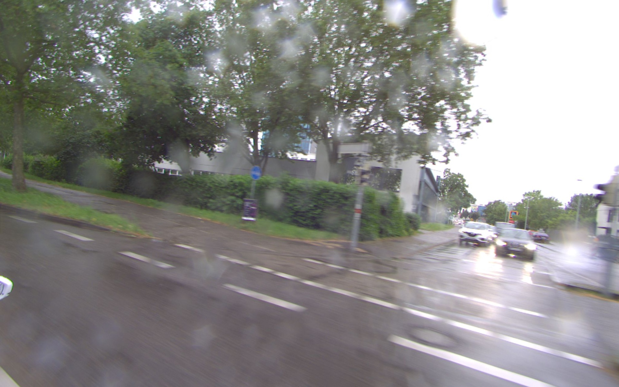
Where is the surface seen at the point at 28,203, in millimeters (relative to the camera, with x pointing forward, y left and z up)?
(11446, 10150, -57)

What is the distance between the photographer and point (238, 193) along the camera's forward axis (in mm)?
17793

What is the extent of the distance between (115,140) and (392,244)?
785 inches

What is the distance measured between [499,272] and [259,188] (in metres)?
11.6

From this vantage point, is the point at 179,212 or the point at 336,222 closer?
the point at 336,222

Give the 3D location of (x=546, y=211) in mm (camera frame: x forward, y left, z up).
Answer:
(75553, -55868, -2029)

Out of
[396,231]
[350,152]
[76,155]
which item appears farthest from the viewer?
[76,155]

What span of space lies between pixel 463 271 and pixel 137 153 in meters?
20.7

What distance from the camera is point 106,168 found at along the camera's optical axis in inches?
1144

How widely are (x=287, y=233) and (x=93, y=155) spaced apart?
3125cm

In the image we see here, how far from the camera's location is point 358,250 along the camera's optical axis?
1182 cm

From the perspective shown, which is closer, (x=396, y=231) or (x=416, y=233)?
(x=396, y=231)

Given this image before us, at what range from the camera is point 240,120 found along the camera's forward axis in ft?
63.9

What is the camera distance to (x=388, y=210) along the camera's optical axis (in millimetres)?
17369

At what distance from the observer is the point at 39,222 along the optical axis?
921 centimetres

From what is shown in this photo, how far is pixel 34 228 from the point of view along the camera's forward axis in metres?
8.14

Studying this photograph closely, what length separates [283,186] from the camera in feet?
53.9

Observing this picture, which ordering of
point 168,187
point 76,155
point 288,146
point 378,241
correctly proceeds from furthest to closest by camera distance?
point 76,155, point 288,146, point 168,187, point 378,241

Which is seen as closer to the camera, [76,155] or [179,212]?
[179,212]

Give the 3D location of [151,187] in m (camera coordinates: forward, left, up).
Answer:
(23.99, 12.01, 1.06)

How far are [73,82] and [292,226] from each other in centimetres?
1221

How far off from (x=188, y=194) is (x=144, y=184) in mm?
6139

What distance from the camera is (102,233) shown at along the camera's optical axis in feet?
29.9
